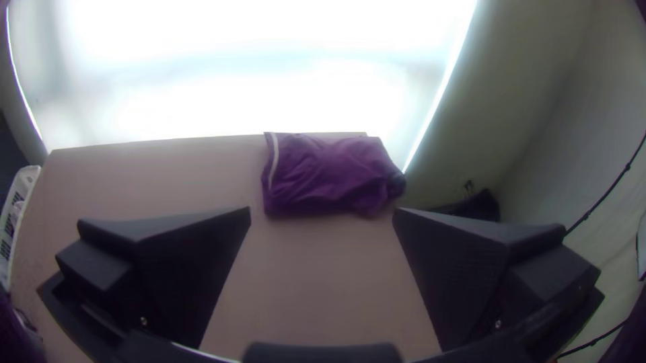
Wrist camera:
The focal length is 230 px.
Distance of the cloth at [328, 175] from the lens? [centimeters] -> About 44.1 centimeters.
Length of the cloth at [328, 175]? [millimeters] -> around 276 millimeters
